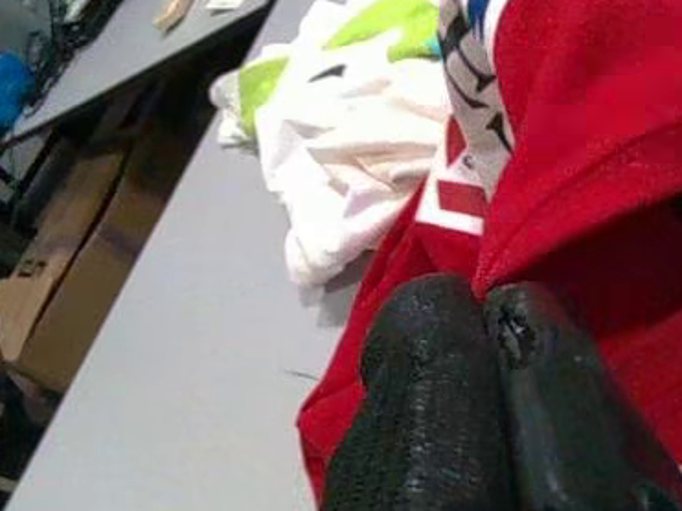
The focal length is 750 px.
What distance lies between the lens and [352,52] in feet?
1.408

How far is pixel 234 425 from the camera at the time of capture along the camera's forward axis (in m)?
0.411

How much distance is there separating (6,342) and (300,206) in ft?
3.555

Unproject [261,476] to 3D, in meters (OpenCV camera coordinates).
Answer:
(-0.038, 0.109, 0.371)

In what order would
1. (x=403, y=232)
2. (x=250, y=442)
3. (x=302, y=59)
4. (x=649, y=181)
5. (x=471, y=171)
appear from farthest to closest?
(x=302, y=59) > (x=250, y=442) > (x=403, y=232) > (x=471, y=171) > (x=649, y=181)

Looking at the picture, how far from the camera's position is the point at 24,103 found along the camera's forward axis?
1336 millimetres

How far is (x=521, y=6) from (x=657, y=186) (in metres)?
0.076

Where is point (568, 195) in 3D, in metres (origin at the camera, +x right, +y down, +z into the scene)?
(0.033, -0.009, 0.107)

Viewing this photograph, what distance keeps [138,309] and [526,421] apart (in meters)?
0.555

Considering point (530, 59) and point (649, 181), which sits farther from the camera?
point (530, 59)

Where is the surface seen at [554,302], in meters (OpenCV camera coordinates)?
(0.023, 0.005, 0.080)

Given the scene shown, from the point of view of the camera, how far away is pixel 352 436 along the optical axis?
0.223 feet

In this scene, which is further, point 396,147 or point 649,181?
point 396,147

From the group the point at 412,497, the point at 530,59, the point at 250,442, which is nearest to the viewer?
the point at 412,497

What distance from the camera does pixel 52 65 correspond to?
132.9cm

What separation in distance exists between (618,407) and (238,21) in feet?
2.551

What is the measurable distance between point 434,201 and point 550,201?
0.125 meters

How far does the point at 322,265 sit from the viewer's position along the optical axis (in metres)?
0.348

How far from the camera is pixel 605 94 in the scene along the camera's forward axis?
127 mm

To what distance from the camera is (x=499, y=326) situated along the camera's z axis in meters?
0.079

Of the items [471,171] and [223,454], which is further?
[223,454]

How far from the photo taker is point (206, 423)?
0.432 metres

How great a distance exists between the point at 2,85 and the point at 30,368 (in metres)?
0.483
